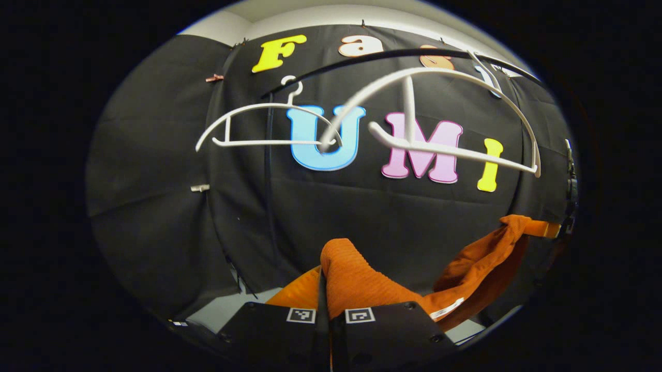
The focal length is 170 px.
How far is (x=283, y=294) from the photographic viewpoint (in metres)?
0.08

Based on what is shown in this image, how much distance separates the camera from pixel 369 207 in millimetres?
649

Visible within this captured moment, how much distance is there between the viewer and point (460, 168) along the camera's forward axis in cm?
52.4

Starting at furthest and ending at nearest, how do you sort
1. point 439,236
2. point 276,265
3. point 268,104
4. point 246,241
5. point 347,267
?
point 246,241 > point 439,236 > point 276,265 > point 268,104 > point 347,267

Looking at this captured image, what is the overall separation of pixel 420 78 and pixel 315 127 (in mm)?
530

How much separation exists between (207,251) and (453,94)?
1547 millimetres

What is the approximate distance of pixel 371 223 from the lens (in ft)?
2.18

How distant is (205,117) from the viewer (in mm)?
628

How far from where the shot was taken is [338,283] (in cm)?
9.4

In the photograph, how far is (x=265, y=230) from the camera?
788 mm

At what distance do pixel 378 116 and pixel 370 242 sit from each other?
59.6 cm

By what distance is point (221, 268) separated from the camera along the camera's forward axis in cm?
75.7

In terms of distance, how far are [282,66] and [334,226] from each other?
0.90 m

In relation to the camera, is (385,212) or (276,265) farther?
(385,212)

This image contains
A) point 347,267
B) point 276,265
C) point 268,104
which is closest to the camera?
point 347,267

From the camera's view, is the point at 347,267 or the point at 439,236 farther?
the point at 439,236

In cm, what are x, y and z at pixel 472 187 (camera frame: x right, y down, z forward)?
(61.3, -0.6, 51.7)

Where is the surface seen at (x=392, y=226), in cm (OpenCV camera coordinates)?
(26.0, 17.8, 64.7)

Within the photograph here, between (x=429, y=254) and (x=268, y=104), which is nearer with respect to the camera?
(x=268, y=104)

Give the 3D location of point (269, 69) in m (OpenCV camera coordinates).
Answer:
(-0.302, -0.674, 0.572)

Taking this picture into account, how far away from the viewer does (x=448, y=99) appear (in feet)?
1.57

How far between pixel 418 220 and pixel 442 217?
0.395ft

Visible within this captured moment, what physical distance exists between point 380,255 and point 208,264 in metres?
0.99
